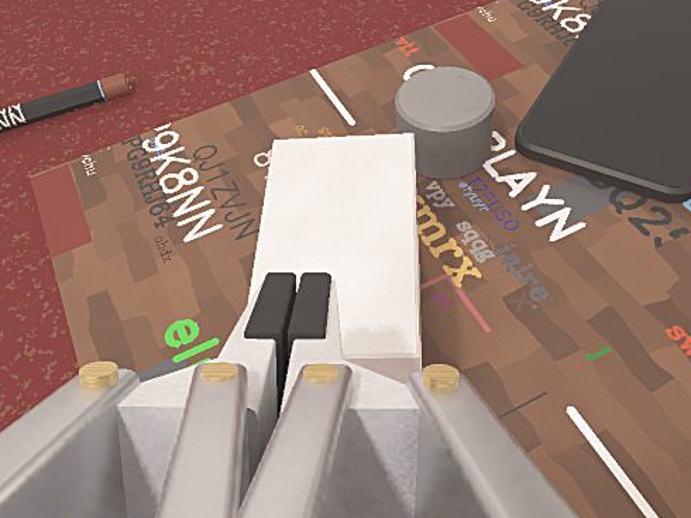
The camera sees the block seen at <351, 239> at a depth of nineteen centimetres.
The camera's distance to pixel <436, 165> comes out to twenty-seven centimetres.
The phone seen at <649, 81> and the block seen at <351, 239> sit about seventeen centimetres from each other.
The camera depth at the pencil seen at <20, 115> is thirty-two centimetres.
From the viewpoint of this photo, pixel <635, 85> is twenty-nine centimetres away.
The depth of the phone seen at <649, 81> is twenty-nine centimetres.
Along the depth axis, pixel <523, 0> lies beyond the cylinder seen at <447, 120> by nine centimetres.
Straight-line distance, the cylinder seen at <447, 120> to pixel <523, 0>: thirteen centimetres.
